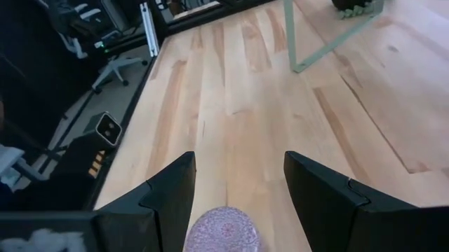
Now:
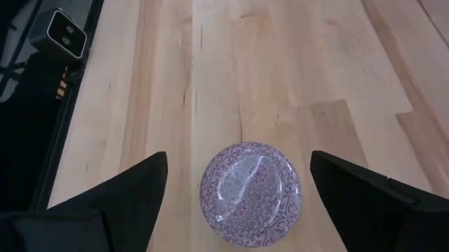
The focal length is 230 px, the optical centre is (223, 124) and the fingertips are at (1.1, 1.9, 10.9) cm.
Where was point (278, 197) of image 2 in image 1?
[240, 247]
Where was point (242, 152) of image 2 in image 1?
[217, 214]
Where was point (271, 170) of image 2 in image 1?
[237, 227]
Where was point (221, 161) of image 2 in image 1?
[202, 220]
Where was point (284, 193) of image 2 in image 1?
[244, 244]
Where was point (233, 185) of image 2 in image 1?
[210, 239]
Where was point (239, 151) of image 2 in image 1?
[215, 213]
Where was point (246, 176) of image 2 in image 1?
[219, 232]
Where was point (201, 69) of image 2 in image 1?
[202, 152]
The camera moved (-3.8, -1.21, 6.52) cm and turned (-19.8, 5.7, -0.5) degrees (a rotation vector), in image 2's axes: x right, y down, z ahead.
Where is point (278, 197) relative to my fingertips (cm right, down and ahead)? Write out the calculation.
Same point in image 1: (240, 247)
Lens distortion: small
Without the rotation = (240, 247) rotated by (19.8, -5.7, 0.5) degrees = (216, 158)
Shift in x = 216 - 278 = -62 px
Pixels from centre = 216 - 223 = -7 px
Depth = (focal length · move right - pixels from centre · move ahead) / shift = (230 · (-3.8) - (-7) · 6.52) / (-62) = (-874 - (-45.64)) / (-62) = -828.36 / (-62) = 13.4 cm
Right of the camera = (x - centre x) · depth / focal length = (278 - 223) · 13.4 / 230 = 3.2 cm
Down from the camera = (y - centre y) · depth / focal length = (197 - 124) · 13.4 / 230 = 4.3 cm
Offset = (right, down, depth) - fingertips = (3.2, 4.3, 13.4) - (1.1, 1.9, 10.9) = (2.1, 2.4, 2.5) cm
If I closed now, would that point be between the fingertips? no
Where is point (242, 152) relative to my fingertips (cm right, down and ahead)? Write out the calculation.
Same point in image 1: (217, 214)
Lens distortion: small
Without the rotation = (217, 214) rotated by (19.8, -5.7, 0.5) degrees = (195, 130)
Shift in x = 195 - 242 = -47 px
Pixels from centre = 195 - 223 = -28 px
Depth = (focal length · move right - pixels from centre · move ahead) / shift = (230 · (-3.8) - (-28) · 6.52) / (-47) = (-874 - (-182.56)) / (-47) = -691.44 / (-47) = 14.7 cm
Right of the camera = (x - centre x) · depth / focal length = (242 - 223) · 14.7 / 230 = 1.2 cm
Down from the camera = (y - centre y) · depth / focal length = (152 - 124) · 14.7 / 230 = 1.8 cm
Offset = (right, down, depth) - fingertips = (1.2, 1.8, 14.7) - (1.1, 1.9, 10.9) = (0.1, -0.1, 3.8) cm
If I closed now, would that point be between the fingertips? no
